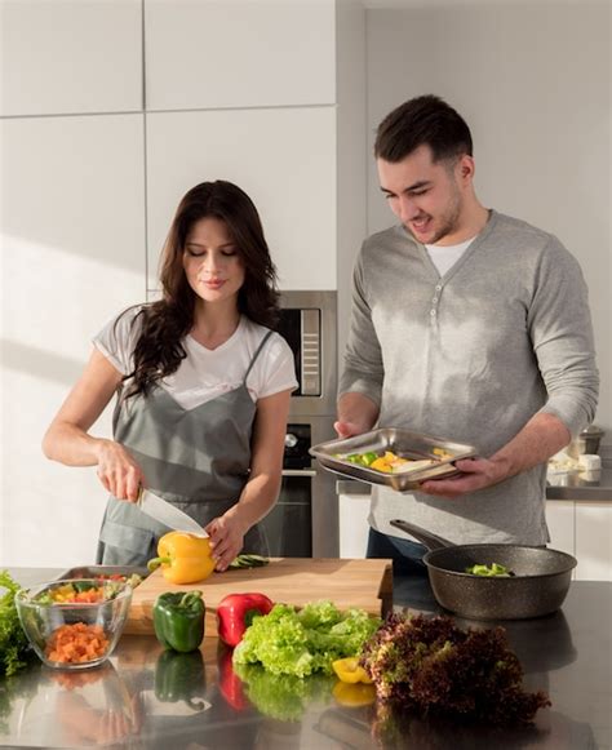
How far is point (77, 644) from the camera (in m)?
1.716
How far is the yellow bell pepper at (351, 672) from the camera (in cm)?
163.9
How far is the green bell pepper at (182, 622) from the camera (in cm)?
178.4
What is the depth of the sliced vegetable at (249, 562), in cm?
216.2
